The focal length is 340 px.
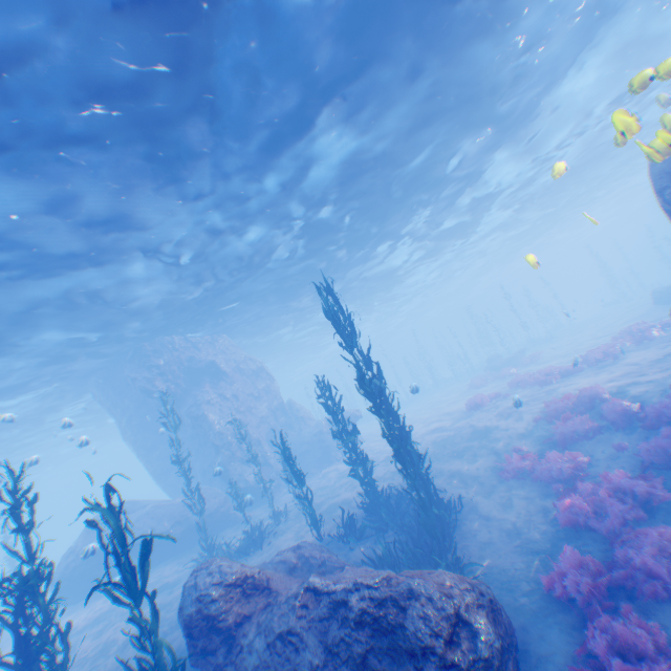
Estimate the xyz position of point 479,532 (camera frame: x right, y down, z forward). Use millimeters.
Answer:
(4320, 5891, 10055)

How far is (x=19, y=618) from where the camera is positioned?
21.1 ft

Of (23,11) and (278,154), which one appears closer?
(23,11)

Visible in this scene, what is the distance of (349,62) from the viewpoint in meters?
9.98

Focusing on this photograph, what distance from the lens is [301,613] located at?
5996 millimetres

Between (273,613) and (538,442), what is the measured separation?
1096 cm

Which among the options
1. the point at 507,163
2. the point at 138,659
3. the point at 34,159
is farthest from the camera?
the point at 507,163

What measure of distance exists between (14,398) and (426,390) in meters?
41.4

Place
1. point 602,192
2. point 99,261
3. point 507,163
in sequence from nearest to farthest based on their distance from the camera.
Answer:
1. point 99,261
2. point 507,163
3. point 602,192

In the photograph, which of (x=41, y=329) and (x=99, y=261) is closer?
(x=99, y=261)

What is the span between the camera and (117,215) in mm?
11570

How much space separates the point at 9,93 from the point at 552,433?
1850 cm

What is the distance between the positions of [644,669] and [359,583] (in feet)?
14.0

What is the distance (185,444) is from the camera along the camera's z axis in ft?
79.4

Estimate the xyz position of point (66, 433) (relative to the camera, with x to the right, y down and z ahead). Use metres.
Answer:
(-28.63, 10.44, 35.72)

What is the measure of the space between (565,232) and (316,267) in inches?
1921

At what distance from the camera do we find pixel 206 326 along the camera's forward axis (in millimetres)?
24547

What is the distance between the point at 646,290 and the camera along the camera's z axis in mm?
44344

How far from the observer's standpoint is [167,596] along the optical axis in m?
12.6

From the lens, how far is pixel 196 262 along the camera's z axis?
1631 centimetres

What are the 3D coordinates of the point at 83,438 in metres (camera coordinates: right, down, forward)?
(-10.46, 4.28, 13.91)

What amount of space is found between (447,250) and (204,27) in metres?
29.1

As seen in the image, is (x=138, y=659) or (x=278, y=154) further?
(x=278, y=154)
